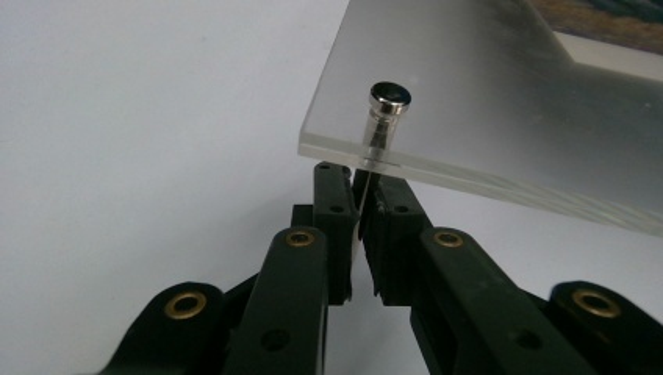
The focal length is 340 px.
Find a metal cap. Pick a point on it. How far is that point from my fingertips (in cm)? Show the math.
Where the fingertips would meet: pixel (346, 173), depth: about 10.8 cm
Metal cap: pixel (390, 97), depth: about 9.0 cm
Ahead = object depth - fingertip depth = 9.0 - 10.8 = -1.8 cm
Right of the fingertips: about 1.1 cm
Down from the fingertips: about -1.9 cm
Total distance = sqrt(ahead^2 + right^2 + down^2) = sqrt((-1.8)^2 + 1.1^2 + (-1.9)^2) = 2.8 cm
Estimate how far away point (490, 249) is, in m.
0.132
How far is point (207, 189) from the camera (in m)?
0.130
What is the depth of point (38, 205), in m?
0.118
